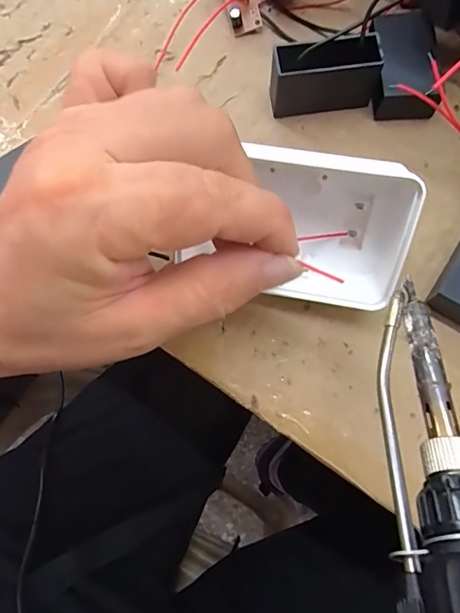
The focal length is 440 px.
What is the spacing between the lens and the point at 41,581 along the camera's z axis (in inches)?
11.23

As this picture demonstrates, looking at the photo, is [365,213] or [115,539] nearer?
[365,213]

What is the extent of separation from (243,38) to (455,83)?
112mm

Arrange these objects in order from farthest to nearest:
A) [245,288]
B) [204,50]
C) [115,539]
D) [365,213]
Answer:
1. [115,539]
2. [204,50]
3. [365,213]
4. [245,288]

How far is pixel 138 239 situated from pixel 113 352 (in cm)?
4.0

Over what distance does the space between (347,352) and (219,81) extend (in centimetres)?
15.5

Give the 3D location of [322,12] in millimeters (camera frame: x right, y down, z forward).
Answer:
(50, -160, 240)

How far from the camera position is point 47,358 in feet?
0.43

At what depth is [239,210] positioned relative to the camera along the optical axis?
0.12 meters

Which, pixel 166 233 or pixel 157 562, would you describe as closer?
pixel 166 233

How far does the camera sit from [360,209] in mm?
185

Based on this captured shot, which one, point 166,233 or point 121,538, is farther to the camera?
point 121,538

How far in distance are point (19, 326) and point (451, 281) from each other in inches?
6.46

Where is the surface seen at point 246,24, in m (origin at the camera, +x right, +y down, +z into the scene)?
(0.009, -0.148, 0.232)

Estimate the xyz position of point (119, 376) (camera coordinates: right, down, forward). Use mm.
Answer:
(-96, 61, 383)

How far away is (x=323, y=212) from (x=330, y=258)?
0.069ft

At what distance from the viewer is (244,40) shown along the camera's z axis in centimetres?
23.6

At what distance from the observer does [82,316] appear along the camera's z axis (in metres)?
0.12

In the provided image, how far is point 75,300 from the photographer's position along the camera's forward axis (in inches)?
4.67

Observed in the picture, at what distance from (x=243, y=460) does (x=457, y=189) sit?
0.80m

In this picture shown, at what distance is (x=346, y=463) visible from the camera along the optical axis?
7.11 inches

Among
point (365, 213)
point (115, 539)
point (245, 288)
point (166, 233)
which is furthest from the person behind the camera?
point (115, 539)

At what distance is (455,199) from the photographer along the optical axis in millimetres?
210
